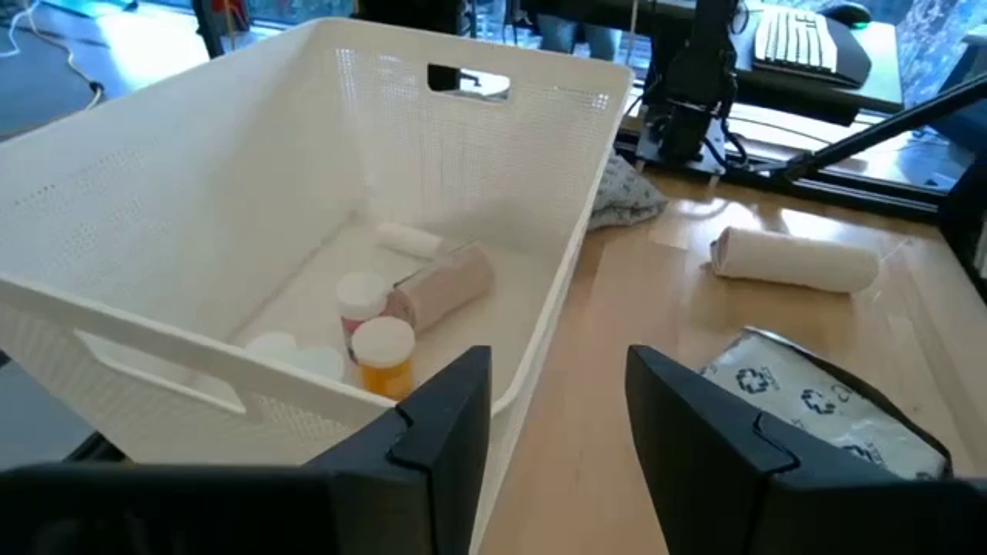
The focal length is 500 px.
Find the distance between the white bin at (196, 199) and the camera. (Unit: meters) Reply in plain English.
The depth of the white bin at (196, 199) is 0.372 m.

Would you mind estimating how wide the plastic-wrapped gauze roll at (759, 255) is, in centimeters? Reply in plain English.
The plastic-wrapped gauze roll at (759, 255) is roughly 4.9 cm across.

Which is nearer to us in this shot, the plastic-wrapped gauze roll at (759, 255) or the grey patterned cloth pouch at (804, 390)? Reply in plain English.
When the plastic-wrapped gauze roll at (759, 255) and the grey patterned cloth pouch at (804, 390) are compared by distance to the camera, the closer is the grey patterned cloth pouch.

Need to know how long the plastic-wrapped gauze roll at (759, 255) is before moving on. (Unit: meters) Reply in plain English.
The real-world length of the plastic-wrapped gauze roll at (759, 255) comes to approximately 0.177 m.

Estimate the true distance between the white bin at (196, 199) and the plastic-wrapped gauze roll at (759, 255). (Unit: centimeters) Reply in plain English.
In the real scene, the white bin at (196, 199) and the plastic-wrapped gauze roll at (759, 255) are separated by 54.5 cm, point to point.

